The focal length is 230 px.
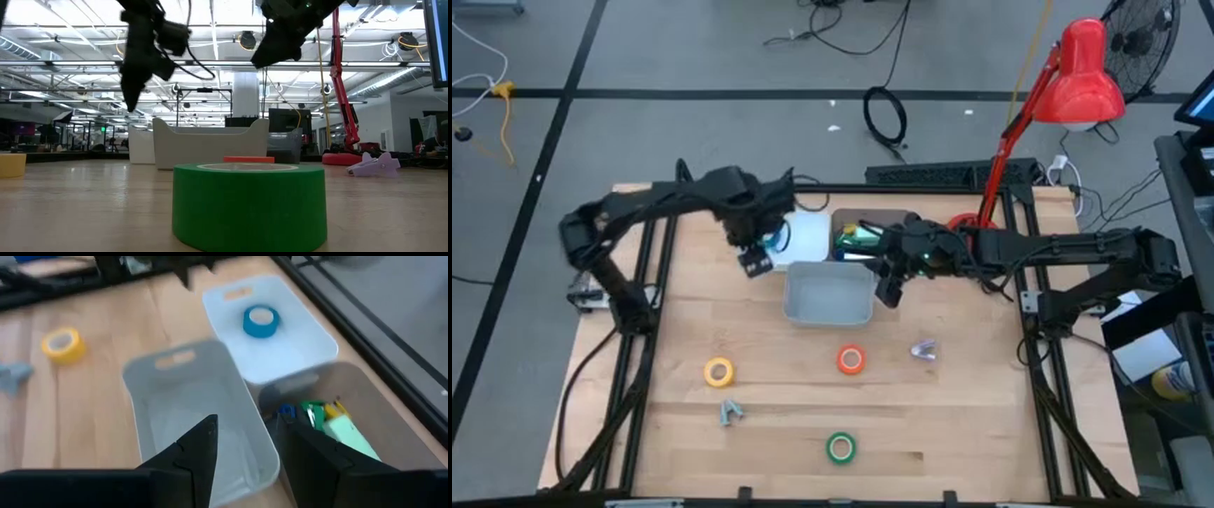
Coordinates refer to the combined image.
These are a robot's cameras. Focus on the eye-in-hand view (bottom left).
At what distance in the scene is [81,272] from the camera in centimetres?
49.5

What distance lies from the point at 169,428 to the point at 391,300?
2.172 metres

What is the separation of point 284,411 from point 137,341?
0.943 ft

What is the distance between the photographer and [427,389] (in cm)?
135.9

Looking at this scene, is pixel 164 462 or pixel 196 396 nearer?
pixel 164 462

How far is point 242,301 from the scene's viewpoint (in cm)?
40.5

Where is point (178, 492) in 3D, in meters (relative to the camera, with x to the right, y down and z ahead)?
(-0.010, 0.023, 0.047)

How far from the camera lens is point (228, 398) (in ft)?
1.138

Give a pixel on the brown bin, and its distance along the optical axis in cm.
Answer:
(392, 417), 25.5 cm

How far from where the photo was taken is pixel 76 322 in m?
0.441

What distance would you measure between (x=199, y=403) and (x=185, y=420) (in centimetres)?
3.3

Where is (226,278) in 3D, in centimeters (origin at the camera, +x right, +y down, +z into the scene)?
(0.5, -23.8, 51.1)

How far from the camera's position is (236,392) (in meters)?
0.307

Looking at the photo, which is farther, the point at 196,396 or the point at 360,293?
the point at 360,293

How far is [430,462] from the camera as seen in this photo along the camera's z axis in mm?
229

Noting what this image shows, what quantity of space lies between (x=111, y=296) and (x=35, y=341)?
0.164 m

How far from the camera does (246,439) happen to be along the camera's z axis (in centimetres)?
31.1

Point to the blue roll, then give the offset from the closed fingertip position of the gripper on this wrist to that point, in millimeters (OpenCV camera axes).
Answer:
[261, 320], offset (53, -129, 286)

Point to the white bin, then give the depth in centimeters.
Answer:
(301, 347), 37.2 centimeters

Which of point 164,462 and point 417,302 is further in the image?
point 417,302
